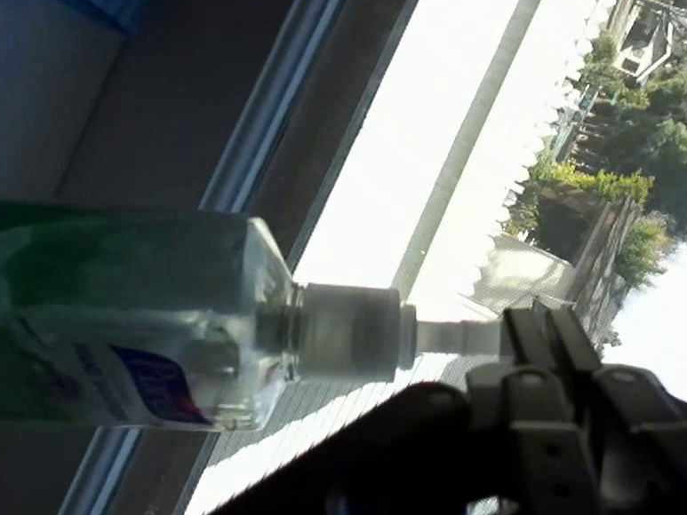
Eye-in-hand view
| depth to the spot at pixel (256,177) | 272 millimeters |
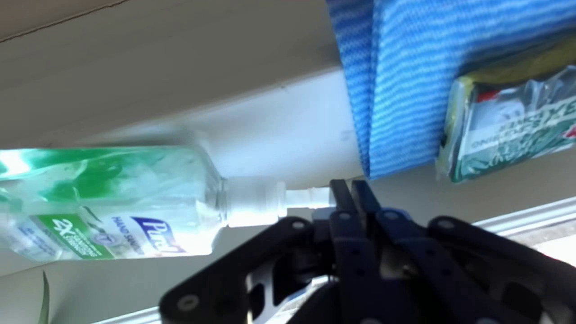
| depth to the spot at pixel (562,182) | 204 millimeters |
